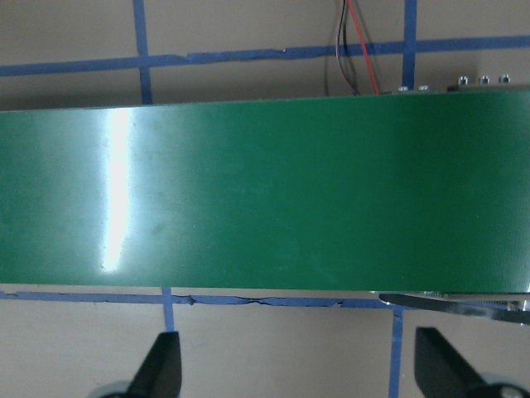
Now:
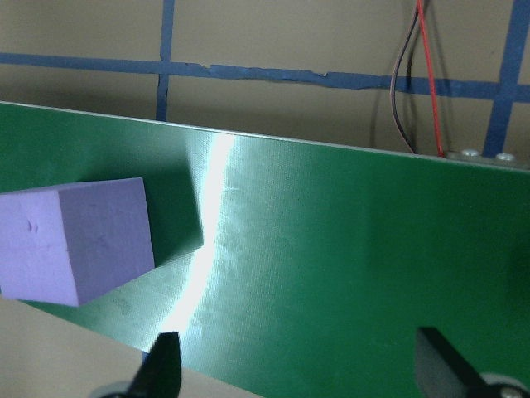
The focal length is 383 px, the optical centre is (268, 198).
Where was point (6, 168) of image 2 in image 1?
[25, 170]
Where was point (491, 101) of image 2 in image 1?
[401, 54]
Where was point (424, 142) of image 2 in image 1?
[362, 89]
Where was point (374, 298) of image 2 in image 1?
[361, 194]
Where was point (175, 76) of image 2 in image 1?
[155, 67]
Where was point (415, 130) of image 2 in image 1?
[355, 81]
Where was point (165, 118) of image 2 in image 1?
[151, 102]
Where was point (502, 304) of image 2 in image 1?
[437, 177]
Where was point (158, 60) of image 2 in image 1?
[137, 55]
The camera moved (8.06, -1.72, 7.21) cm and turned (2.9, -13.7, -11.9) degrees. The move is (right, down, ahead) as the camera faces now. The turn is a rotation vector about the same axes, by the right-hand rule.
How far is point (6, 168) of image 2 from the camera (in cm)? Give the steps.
Match in image 1: (25, 170)
Lens distortion: small
Without the rotation = (25, 170) rotated by (-2.9, 13.7, 11.9) degrees = (146, 156)
Disparity in x = 146 - 6 = 140 px
Pixels from centre = 146 - 268 = -122 px
Depth = (focal length · move right - pixels from centre · move ahead) / disparity = (383 · 8.06 - (-122) · 7.21) / 140 = (3086.98 - (-879.62)) / 140 = 3966.6 / 140 = 28.3 cm
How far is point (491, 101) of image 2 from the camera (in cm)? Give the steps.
Match in image 1: (401, 54)
Lens distortion: small
Without the rotation = (401, 54) rotated by (-2.9, 13.7, 11.9) degrees = (541, 102)
Disparity in x = 541 - 491 = 50 px
Pixels from centre = 541 - 268 = 273 px
Depth = (focal length · move right - pixels from centre · move ahead) / disparity = (383 · 8.06 - 273 · 7.21) / 50 = (3086.98 - 1968.33) / 50 = 1118.65 / 50 = 22.4 cm
